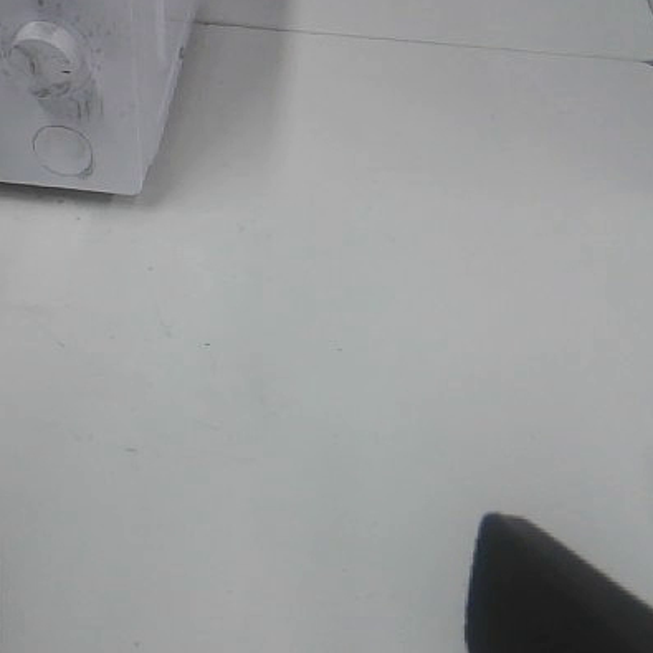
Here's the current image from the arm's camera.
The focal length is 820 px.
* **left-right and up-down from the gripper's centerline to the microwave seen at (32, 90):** 102 mm left, 49 mm up.
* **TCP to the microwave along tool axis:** 372 mm.
